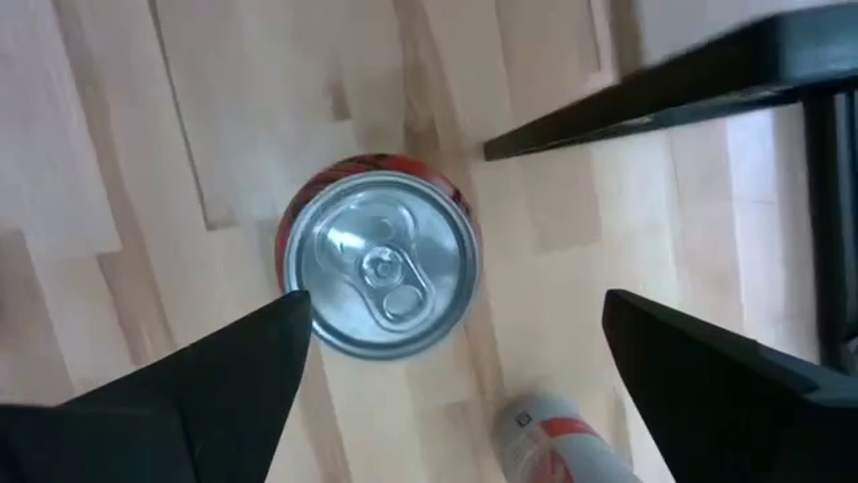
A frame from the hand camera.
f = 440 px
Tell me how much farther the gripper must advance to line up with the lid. About 1.7 centimetres.
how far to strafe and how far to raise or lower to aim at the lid Left 2.3 centimetres, then up 0.9 centimetres.
